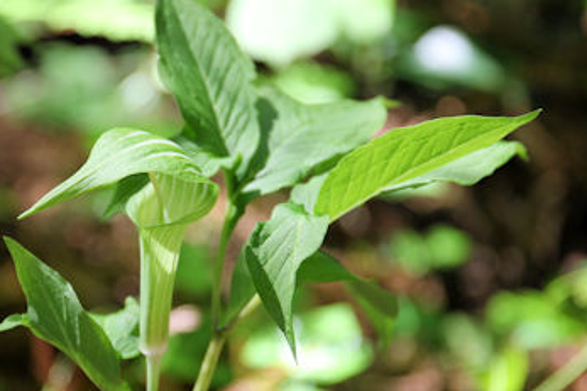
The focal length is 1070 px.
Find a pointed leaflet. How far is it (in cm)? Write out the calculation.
Location: (408, 158)
Opposite edges: (318, 195), (537, 110)
Apparent size = sqrt((537 - 318)**2 + (195 - 110)**2) = 235 px
Real size ~ 8.5 cm
Depth = focal length * real size / apparent size = 1070 * 8.5 / 235 = 38.7 cm
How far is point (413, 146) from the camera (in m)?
0.39
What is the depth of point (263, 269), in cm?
38.3
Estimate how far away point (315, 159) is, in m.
0.43
